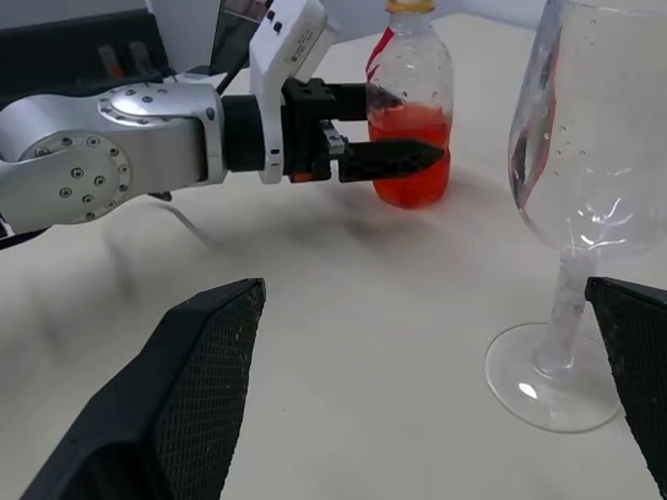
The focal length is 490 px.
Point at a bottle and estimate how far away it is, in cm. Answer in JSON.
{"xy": [410, 66], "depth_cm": 31.2}
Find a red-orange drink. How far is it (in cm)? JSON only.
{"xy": [426, 124], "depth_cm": 33.1}
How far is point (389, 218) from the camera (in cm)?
37.6
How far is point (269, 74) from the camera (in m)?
0.272
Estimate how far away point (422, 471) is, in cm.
21.9
